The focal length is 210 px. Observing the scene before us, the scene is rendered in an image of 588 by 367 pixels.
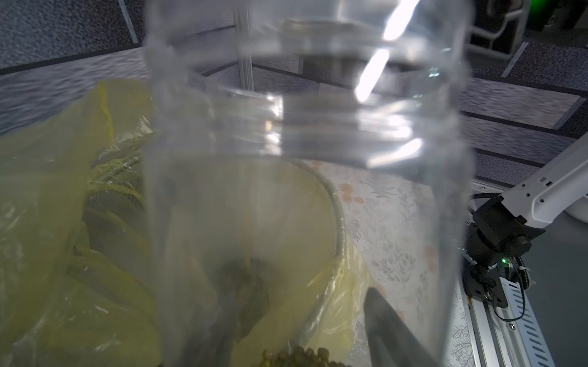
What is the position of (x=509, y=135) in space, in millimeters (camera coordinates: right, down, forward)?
(605, -125, 588)

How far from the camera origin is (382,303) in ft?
1.025

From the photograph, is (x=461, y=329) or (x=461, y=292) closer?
(x=461, y=329)

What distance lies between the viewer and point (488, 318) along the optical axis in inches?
15.05

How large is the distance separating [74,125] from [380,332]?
0.199m

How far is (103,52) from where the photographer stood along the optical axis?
37.8 centimetres

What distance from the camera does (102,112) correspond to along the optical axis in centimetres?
14.9

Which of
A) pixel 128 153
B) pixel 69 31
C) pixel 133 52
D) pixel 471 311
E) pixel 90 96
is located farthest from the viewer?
pixel 133 52

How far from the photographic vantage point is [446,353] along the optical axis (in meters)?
0.337

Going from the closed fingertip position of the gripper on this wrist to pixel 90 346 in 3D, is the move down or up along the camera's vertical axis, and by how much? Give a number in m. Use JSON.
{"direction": "down", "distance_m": 0.036}

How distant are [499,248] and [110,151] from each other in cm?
60.3

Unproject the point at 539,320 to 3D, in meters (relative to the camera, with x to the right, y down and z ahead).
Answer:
(0.450, 0.241, 0.382)

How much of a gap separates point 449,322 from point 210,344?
463mm

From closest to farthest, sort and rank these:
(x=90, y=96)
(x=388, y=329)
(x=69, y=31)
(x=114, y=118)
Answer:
1. (x=388, y=329)
2. (x=90, y=96)
3. (x=114, y=118)
4. (x=69, y=31)

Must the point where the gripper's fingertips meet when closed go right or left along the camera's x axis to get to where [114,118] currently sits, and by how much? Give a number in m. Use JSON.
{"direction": "left", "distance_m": 0.146}

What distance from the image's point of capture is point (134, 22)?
411 millimetres

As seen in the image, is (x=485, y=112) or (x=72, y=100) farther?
(x=485, y=112)

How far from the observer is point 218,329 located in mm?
76

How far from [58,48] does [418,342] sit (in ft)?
2.374

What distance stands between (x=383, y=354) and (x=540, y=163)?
882 mm

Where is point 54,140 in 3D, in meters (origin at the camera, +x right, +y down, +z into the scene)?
(-0.141, -0.023, 0.119)

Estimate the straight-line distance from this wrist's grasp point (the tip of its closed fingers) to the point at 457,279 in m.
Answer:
0.493

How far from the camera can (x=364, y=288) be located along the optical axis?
5.71 inches

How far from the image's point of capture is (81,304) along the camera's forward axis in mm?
125

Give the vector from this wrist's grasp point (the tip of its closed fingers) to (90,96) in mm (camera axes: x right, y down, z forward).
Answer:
(-145, -107, 49)

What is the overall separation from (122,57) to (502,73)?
860mm

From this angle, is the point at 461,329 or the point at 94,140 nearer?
the point at 94,140
